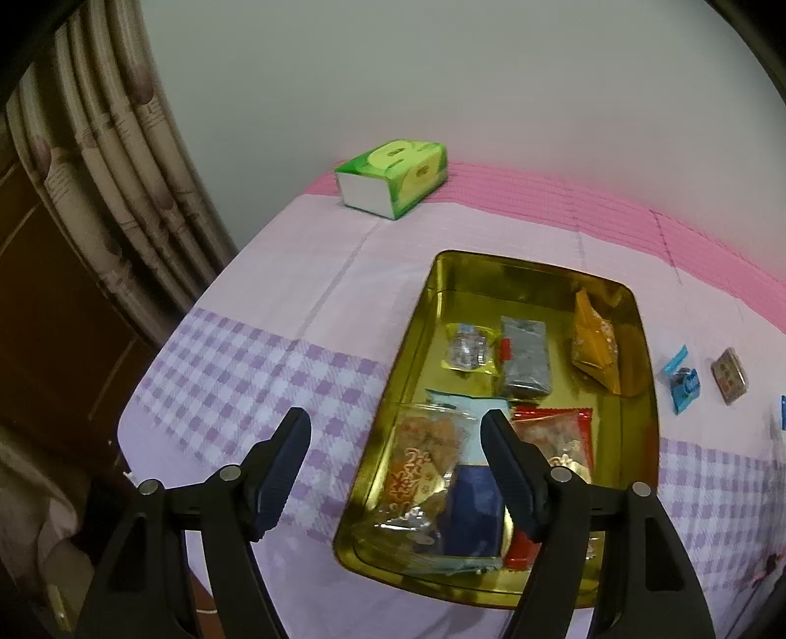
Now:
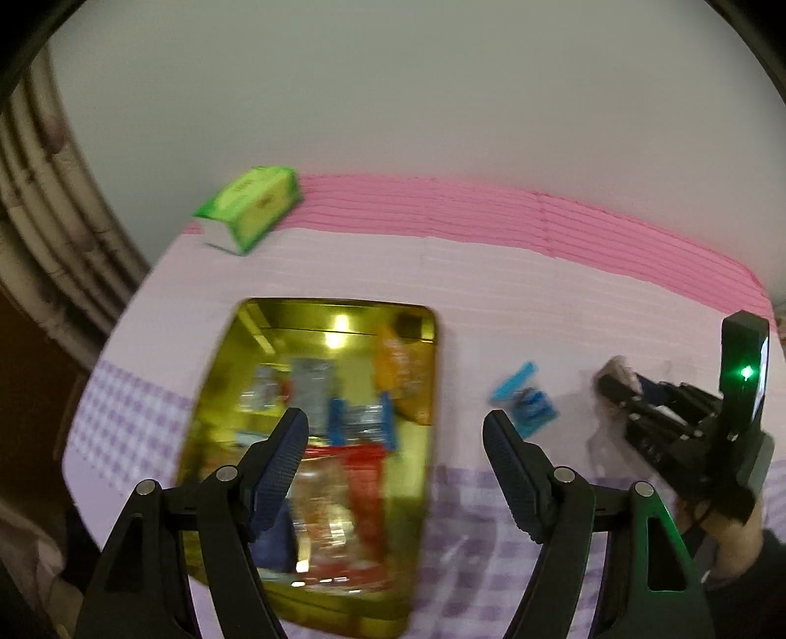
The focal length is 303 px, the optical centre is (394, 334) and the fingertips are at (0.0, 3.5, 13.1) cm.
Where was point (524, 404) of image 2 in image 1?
[684, 379]
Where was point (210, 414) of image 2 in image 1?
[408, 368]
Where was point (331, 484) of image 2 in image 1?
[569, 442]
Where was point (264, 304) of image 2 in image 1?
[458, 261]
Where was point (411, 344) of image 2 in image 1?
[607, 317]
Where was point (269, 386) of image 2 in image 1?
[477, 344]
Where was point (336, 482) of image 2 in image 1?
[574, 440]
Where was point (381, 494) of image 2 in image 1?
[593, 457]
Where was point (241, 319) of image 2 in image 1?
[437, 272]
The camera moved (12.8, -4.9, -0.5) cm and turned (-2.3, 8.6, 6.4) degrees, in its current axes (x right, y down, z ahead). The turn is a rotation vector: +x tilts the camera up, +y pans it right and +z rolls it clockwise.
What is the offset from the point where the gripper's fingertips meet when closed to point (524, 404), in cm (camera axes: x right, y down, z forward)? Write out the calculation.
In image 1: (684, 379)
Lens distortion: too large to triangulate
Depth ≈ 21.0 cm
Right of the camera ≈ 9.8 cm
Down from the camera ≈ 5.3 cm
From the fingertips = (right, down, depth) − fingertips = (9.8, 5.3, 21.0) − (0.0, 3.5, 13.1) = (9.8, 1.8, 7.9) cm
Between the fingers? no
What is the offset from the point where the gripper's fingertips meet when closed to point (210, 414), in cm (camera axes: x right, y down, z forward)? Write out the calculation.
In image 1: (408, 368)
Lens distortion: too large to triangulate
Depth ≈ 20.5 cm
Right of the camera ≈ -14.8 cm
Down from the camera ≈ 6.5 cm
From the fingertips = (right, down, depth) − fingertips = (-14.8, 6.5, 20.5) − (0.0, 3.5, 13.1) = (-14.8, 3.0, 7.4) cm
Between the fingers? no
